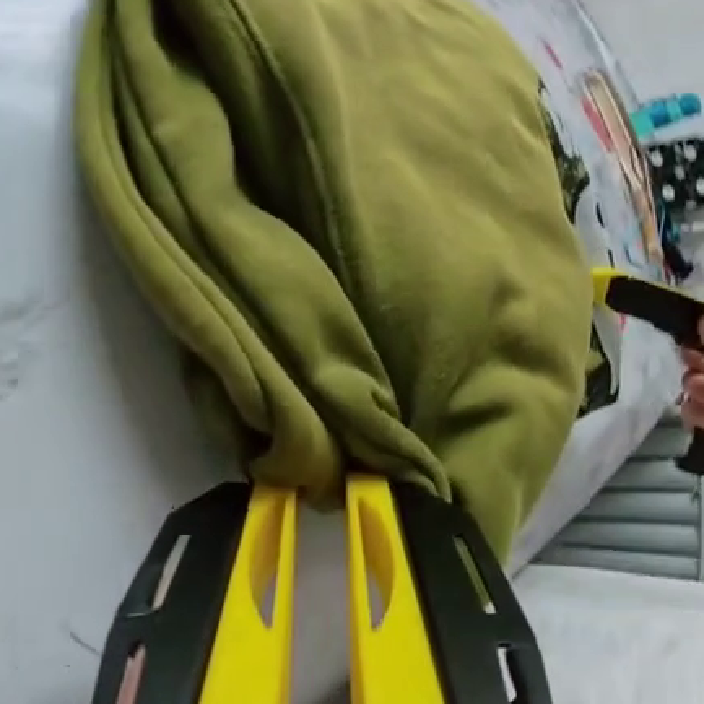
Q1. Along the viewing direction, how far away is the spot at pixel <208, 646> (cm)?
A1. The camera is separated from the spot at pixel <208, 646> by 6.4cm.

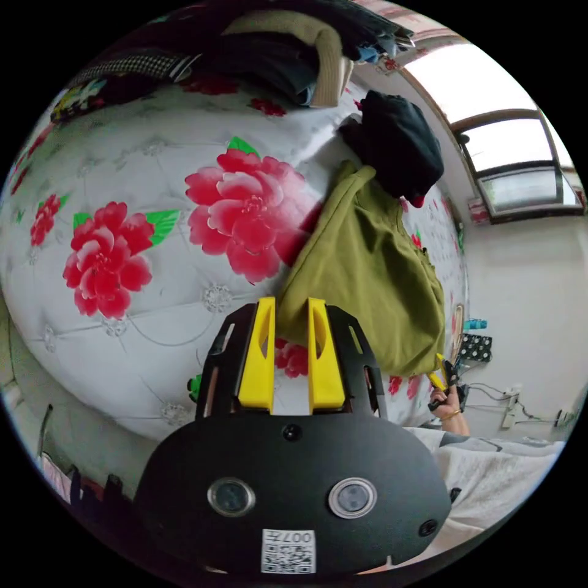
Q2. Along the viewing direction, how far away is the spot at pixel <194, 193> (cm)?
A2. The camera is separated from the spot at pixel <194, 193> by 16.6cm.

